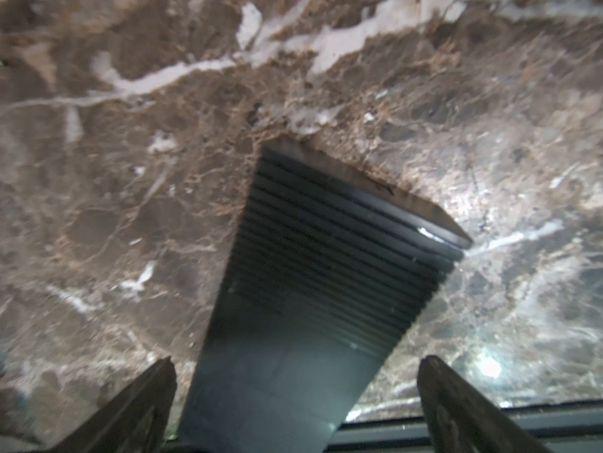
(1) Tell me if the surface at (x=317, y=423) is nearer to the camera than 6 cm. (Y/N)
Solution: N.
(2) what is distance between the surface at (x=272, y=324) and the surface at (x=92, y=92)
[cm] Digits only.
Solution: 11.3
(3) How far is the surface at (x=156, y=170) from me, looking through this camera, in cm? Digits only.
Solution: 10.9
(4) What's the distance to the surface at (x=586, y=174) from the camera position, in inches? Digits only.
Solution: 3.4
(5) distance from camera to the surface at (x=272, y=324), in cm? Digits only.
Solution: 9.9
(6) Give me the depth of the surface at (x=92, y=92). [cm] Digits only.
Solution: 10.1
